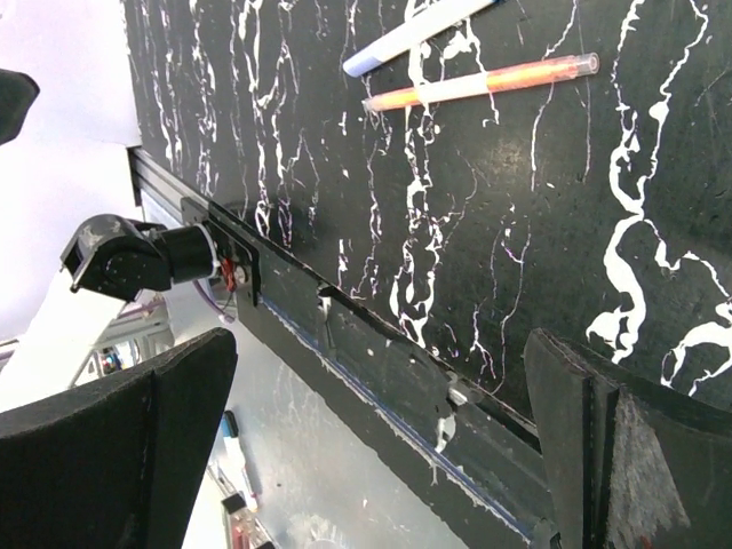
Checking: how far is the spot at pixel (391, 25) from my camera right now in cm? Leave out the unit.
29.0

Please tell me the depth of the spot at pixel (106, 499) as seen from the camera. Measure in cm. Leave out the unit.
8.5

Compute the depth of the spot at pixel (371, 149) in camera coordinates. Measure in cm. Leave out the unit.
33.2

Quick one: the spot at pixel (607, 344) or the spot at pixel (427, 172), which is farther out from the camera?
spot at pixel (427, 172)

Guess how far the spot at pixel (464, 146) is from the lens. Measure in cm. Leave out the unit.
26.7

